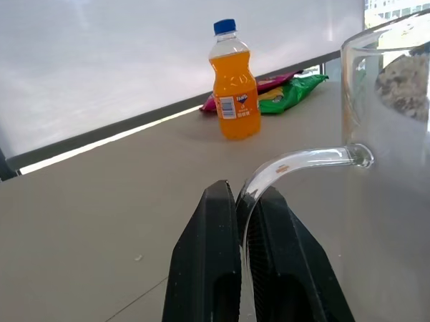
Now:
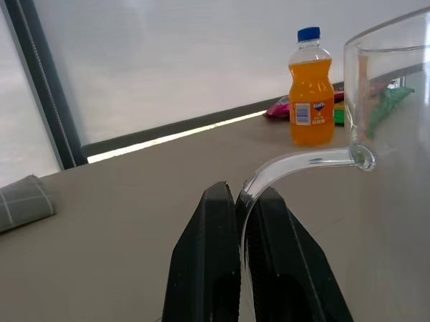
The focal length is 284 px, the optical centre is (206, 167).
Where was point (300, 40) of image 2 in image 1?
[217, 33]
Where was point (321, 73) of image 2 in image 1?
[241, 65]
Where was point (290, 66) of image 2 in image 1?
[211, 60]
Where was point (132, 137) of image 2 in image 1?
[65, 144]
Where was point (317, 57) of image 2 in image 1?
[235, 50]
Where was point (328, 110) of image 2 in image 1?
[251, 102]
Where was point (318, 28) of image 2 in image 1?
[233, 20]
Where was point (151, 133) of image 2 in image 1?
[85, 137]
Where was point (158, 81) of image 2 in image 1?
[87, 81]
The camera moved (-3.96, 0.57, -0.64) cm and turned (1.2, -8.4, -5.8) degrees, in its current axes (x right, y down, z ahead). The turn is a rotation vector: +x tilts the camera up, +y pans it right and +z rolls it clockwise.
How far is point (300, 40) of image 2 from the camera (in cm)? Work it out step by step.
In image 1: (217, 33)
Lens distortion: small
Without the rotation = (217, 33) rotated by (-1.2, 8.4, 5.8) degrees = (272, 42)
Parallax in x = 272 - 300 = -28 px
Pixels from centre = 272 - 206 = 66 px
Depth = (focal length * move right - pixels from centre * move ahead) / parallax = (284 * (-3.96) - 66 * (-0.64)) / (-28) = (-1124.64 - (-42.24)) / (-28) = -1082.4 / (-28) = 38.7 cm
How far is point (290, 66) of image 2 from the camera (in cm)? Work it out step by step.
In image 1: (211, 60)
Lens distortion: small
Without the rotation = (211, 60) rotated by (-1.2, 8.4, 5.8) degrees = (263, 68)
Parallax in x = 263 - 290 = -27 px
Pixels from centre = 263 - 206 = 57 px
Depth = (focal length * move right - pixels from centre * move ahead) / parallax = (284 * (-3.96) - 57 * (-0.64)) / (-27) = (-1124.64 - (-36.48)) / (-27) = -1088.16 / (-27) = 40.3 cm
